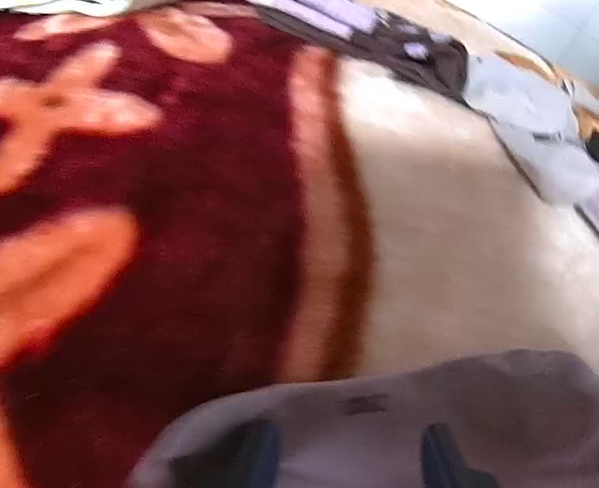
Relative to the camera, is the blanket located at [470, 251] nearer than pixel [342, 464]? No.
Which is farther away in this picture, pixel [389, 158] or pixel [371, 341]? Pixel [389, 158].
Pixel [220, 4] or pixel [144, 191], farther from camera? Pixel [220, 4].
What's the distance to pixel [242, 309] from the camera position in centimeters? ~14.2 centimeters.
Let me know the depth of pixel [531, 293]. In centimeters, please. ~17.8 centimeters.
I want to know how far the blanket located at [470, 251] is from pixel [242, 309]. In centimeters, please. ~10.4 centimeters.
